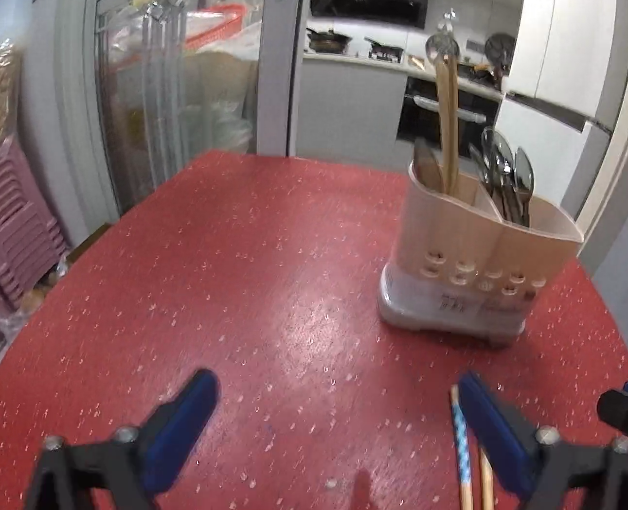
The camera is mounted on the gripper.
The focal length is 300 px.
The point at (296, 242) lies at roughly 36.9 centimeters from the camera.
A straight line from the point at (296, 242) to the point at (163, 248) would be 17.2 centimeters long.
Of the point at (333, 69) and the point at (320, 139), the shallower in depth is the point at (333, 69).
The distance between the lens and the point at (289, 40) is 46.0 centimeters.
